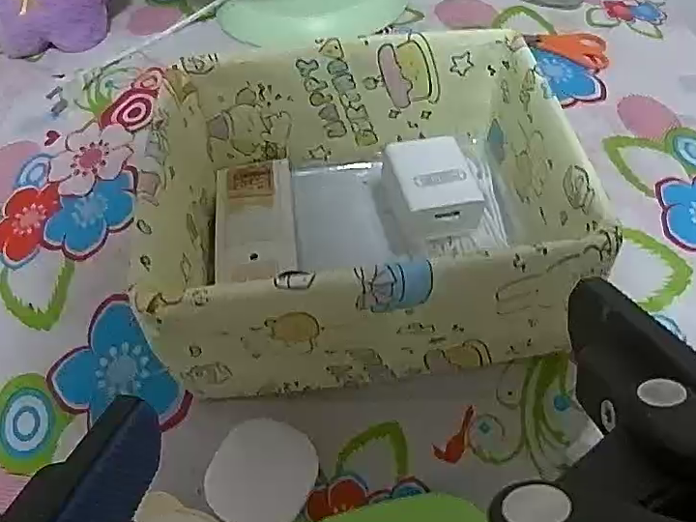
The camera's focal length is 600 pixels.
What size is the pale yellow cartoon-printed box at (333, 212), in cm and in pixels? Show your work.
Real size ≈ 19.6 cm
Opposite edges: (135, 238), (598, 179)
Size in pixels = √((598 − 135)² + (238 − 179)²) = 467 px
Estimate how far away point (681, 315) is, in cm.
31.4
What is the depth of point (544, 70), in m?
0.455
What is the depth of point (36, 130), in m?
0.413
